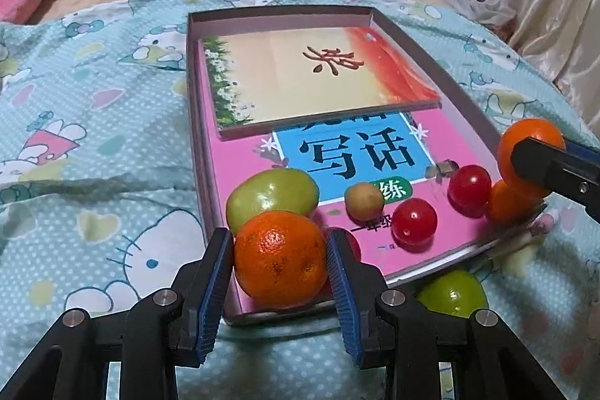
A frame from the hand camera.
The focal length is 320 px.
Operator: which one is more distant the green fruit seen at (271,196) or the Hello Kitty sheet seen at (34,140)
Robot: the Hello Kitty sheet
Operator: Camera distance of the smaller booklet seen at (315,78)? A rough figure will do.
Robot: 27 cm
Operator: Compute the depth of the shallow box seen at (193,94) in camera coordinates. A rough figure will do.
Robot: 22 cm
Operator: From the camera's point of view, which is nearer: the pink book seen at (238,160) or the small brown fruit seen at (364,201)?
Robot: the small brown fruit
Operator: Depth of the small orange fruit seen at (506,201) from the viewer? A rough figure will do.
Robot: 17 cm
